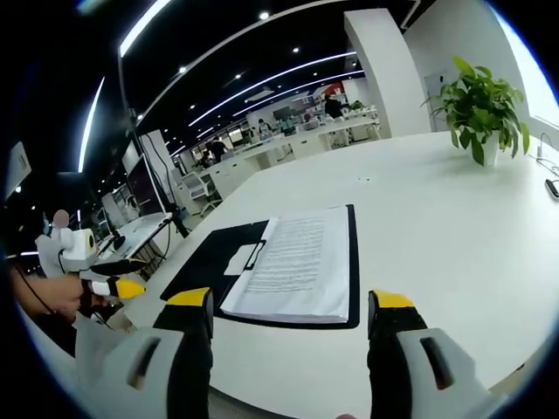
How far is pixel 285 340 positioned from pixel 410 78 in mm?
3118

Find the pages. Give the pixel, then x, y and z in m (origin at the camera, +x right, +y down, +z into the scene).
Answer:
(297, 257), at (0.021, 0.083, 0.344)

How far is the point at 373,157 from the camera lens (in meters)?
0.711

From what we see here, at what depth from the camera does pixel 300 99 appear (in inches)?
177.93

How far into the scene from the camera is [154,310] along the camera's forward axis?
0.334 m

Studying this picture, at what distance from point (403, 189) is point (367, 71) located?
112.10 inches

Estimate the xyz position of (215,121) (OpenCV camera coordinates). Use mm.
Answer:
(-2365, -3042, 5249)

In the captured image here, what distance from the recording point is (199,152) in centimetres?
526.9

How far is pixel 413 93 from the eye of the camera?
5.787ft

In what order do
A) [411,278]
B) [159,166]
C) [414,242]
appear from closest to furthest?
[411,278], [414,242], [159,166]

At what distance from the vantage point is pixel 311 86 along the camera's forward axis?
17.585ft

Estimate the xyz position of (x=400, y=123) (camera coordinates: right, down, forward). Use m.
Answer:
(1.658, -1.311, 2.078)

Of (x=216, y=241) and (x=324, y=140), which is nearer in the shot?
(x=216, y=241)

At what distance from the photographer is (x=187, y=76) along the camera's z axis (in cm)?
259.8

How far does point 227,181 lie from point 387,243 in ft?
9.278

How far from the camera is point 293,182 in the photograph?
77.5 centimetres

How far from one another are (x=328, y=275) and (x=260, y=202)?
487 mm

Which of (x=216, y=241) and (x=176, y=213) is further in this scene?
(x=176, y=213)
